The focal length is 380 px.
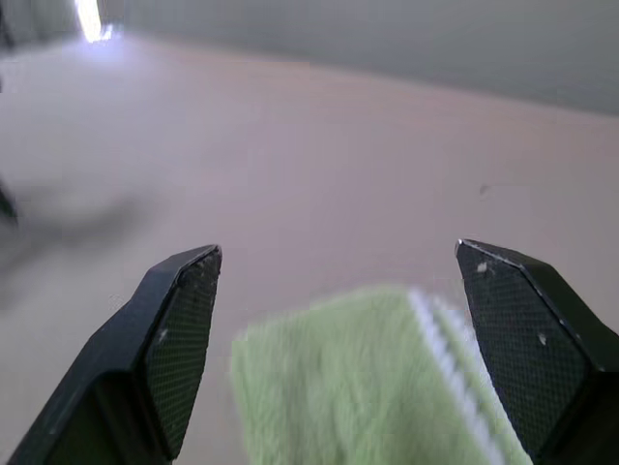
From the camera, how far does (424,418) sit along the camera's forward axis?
161mm

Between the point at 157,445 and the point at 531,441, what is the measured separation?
68 millimetres

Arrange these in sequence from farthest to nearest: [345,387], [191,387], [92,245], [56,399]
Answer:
[92,245]
[345,387]
[191,387]
[56,399]

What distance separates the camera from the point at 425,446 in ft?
0.50

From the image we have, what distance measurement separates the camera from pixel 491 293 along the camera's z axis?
0.09 m

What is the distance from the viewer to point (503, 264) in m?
0.08

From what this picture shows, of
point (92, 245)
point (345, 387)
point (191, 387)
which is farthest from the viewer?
point (92, 245)

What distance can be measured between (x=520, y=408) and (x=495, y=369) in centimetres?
1.1

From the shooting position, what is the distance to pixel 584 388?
5.8 centimetres

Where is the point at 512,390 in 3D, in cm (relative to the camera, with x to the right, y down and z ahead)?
(4.2, 3.2, 7.7)

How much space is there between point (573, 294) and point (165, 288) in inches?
2.88

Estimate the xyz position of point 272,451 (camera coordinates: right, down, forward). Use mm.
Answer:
(-13, 88, 152)

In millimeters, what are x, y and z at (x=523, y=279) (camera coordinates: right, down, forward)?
(42, 9, 73)

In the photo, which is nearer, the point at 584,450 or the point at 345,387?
the point at 584,450

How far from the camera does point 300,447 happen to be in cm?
15.4

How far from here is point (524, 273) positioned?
0.07 meters

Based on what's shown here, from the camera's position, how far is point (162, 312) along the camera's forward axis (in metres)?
0.07

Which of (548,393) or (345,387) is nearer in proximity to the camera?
(548,393)

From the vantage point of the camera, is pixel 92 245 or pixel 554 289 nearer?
pixel 554 289

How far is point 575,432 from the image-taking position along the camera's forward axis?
0.06 m
